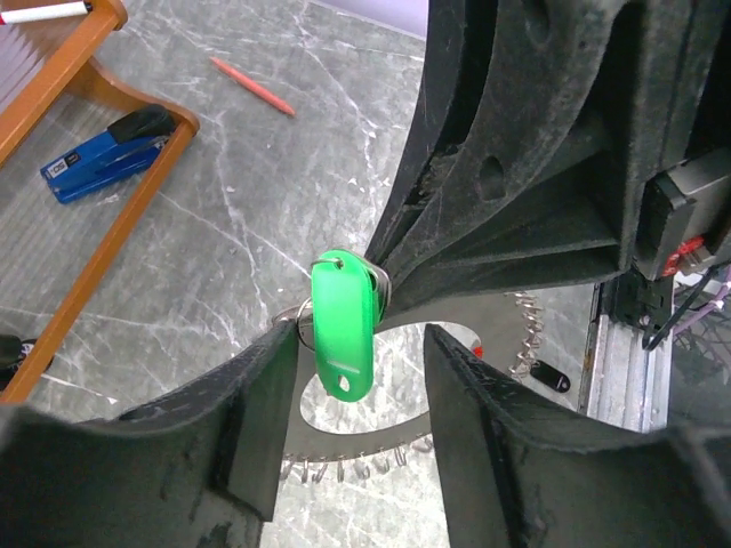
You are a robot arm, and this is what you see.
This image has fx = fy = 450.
Would the green key at (343, 340) fit inside a box that only just holds the blue stapler?
yes
In OpenGL-style texture coordinates with v = 0 at the bottom of the image, which has the smaller v, the blue stapler or the green key at (343, 340)?
the green key
With only rightward moves allowed in the camera's view, which of the blue stapler or the green key at (343, 340) should be moved to close the gap between them?
the blue stapler
Would it be a mistake to describe the green key at (343, 340) as being to the left of the blue stapler in this photo?
yes
If a claw at its widest opening fit the green key at (343, 340) with no room to spare, could it pick up the blue stapler?
no
Treating the image as a 2D array with row 0 at the bottom, is the blue stapler in a lower-numbered row than the green key at (343, 340)?
no
